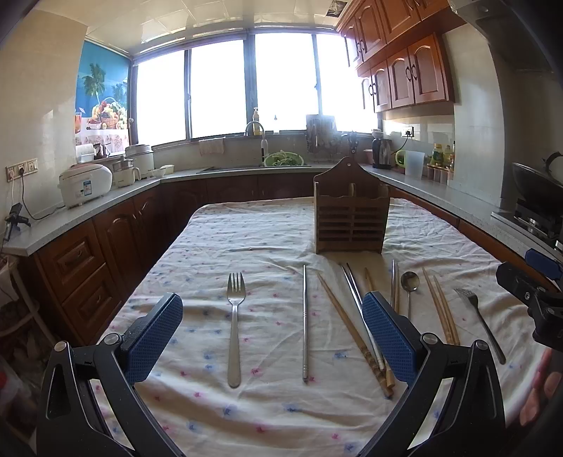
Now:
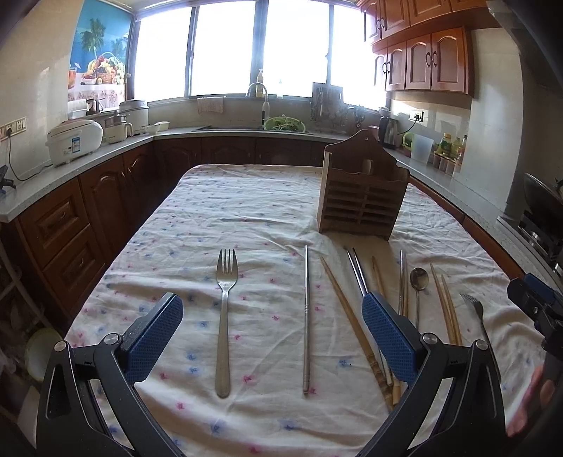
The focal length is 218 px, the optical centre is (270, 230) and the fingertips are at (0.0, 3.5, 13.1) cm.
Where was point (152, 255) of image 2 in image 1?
[170, 282]
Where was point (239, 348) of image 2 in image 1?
[248, 348]
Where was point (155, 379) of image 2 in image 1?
[176, 376]
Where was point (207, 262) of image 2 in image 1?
[219, 284]
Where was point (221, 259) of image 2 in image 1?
[230, 281]
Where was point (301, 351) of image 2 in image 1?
[300, 348]
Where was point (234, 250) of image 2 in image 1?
[241, 273]
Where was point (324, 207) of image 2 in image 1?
[318, 230]
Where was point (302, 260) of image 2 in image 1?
[301, 277]
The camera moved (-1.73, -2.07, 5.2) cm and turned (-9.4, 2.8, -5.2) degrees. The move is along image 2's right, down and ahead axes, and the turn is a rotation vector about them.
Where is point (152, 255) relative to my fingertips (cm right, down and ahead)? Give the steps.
Same point in image 1: (170, 282)
Lens distortion: too large to triangulate
Depth by eye ~ 29.1 cm
Right of the camera ~ -17.8 cm
Down from the camera ~ 3.6 cm
Offset = (right, down, depth) - fingertips = (-17.8, 3.6, 29.1) - (0.0, 3.5, 13.1) = (-17.8, 0.1, 16.0) cm
Is that point where the fingertips would close? no
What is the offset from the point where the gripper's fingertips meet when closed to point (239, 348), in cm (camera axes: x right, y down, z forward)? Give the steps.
Same point in image 1: (248, 348)
Lens distortion: large, but it mostly cancels out here
Without the rotation = (248, 348) rotated by (9.4, -2.8, 5.2) degrees = (231, 303)
Disparity in y = 303 - 348 = -45 px
Pixels from centre = 303 - 230 = 73 px
Depth = (focal length * move down - pixels from centre * move ahead) / disparity = (218 * (-2.07) - 73 * 5.2) / (-45) = (-451.26 - 379.6) / (-45) = -830.86 / (-45) = 18.5 cm
Right of the camera ~ -3.0 cm
Down from the camera ~ 11.3 cm
Offset = (right, down, depth) - fingertips = (-3.0, 11.3, 18.5) - (0.0, 3.5, 13.1) = (-3.0, 7.8, 5.4) cm
Is that point where the fingertips would close? no
